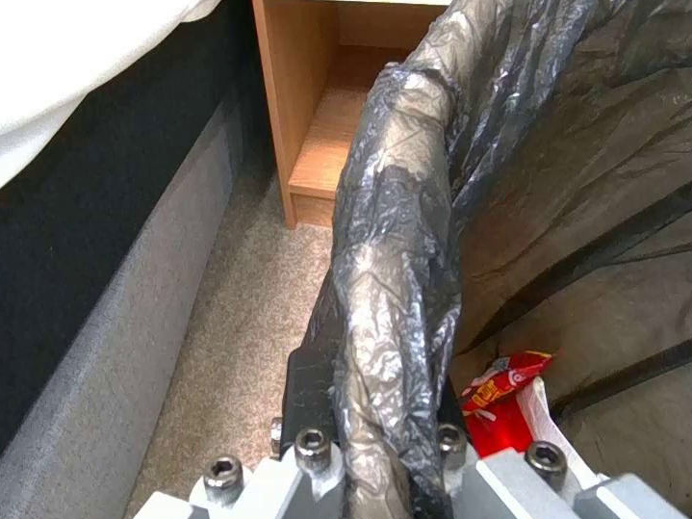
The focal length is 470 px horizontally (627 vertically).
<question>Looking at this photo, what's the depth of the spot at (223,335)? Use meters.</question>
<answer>0.635 m</answer>
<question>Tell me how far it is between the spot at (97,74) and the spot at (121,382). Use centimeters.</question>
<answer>23.4 cm</answer>
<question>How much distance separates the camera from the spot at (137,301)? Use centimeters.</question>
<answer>49.0 cm</answer>
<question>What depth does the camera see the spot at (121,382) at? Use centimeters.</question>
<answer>47.1 cm</answer>
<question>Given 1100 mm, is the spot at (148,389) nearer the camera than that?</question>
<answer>yes</answer>
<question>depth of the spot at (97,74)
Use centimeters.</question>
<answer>36.0 cm</answer>
